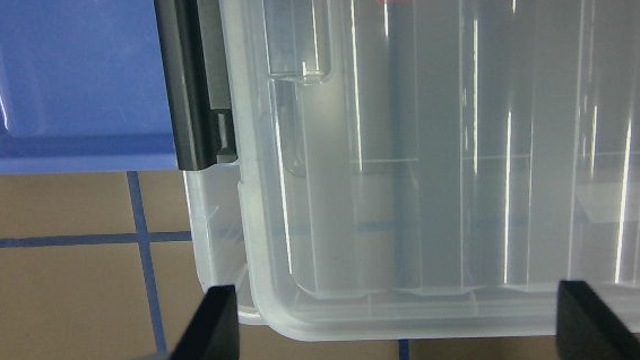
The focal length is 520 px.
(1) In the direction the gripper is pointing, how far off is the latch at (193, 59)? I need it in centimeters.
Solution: The latch at (193, 59) is 11.5 cm ahead.
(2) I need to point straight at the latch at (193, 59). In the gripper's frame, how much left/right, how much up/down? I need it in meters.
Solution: It's 0.095 m to the left and 0.069 m up.
